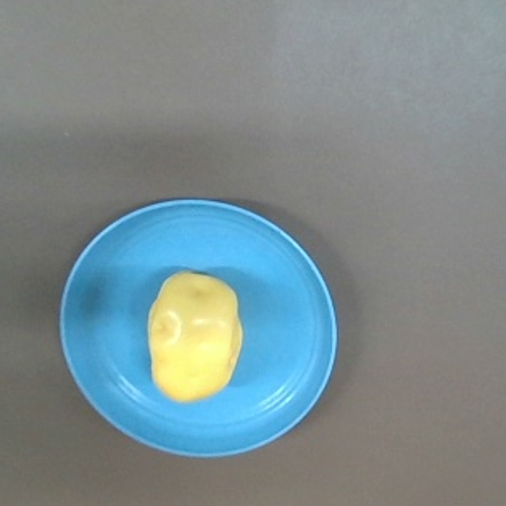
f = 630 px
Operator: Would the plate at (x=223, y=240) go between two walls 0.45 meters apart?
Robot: yes
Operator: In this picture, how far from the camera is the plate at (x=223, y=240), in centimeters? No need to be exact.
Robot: 44 centimeters
